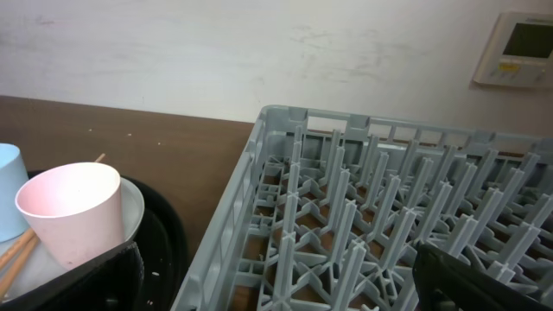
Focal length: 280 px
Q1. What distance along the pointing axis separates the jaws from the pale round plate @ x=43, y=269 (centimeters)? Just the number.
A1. 12.2

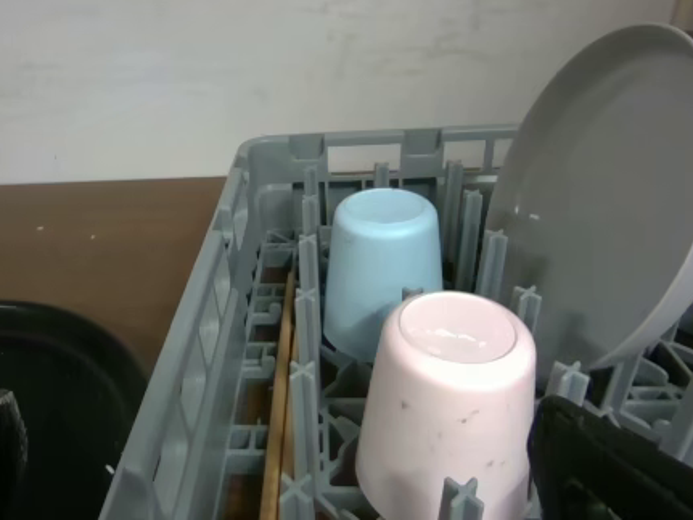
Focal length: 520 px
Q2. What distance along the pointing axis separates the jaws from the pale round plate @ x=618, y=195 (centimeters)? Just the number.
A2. 17.3

